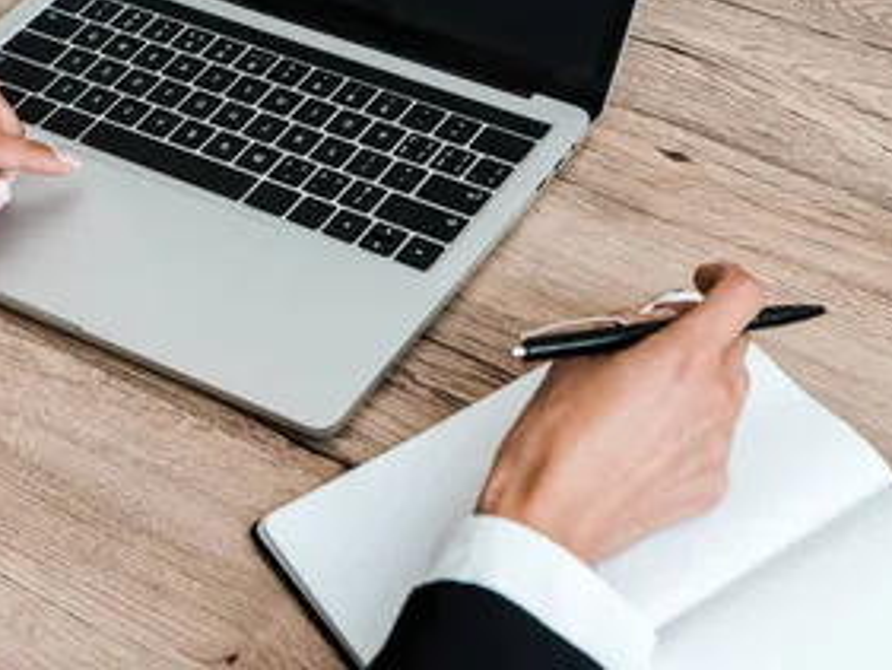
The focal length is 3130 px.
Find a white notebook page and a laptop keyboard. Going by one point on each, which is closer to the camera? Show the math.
White notebook page: at (658, 573), depth ≈ 127.3 cm
Laptop keyboard: at (261, 122), depth ≈ 149.7 cm
Depths: 127.3 < 149.7
Closer: white notebook page
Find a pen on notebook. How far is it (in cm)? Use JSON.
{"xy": [639, 331], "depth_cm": 132.5}
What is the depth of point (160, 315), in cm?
140.6
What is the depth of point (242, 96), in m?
1.513
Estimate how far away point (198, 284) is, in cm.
141.8
